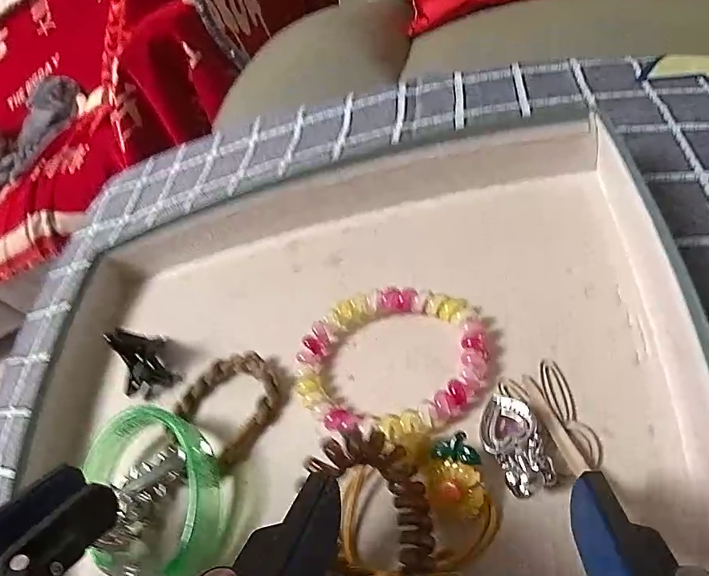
**What is the direct line distance between the cream tray @ (627,196) and the pale hairpin @ (564,403)? Give it in inches. Round it.**
approximately 3 in

**i need the depth for the surface at (432,468)
Give it in inches. Round it.**
approximately 5 in

**Depth of the silver pendant @ (516,445) from the viewer? Give it in inches. Round it.**
approximately 5 in

**How much distance separates the camera from the cream tray @ (627,196)? Give it in inches. Round it.**
approximately 6 in

**dist the silver pendant @ (516,445) to the surface at (389,112)? Give it in inches. Round it.**
approximately 10 in

**Check whether the distance from the camera to the pale hairpin @ (564,403) is below 11 in.**
yes

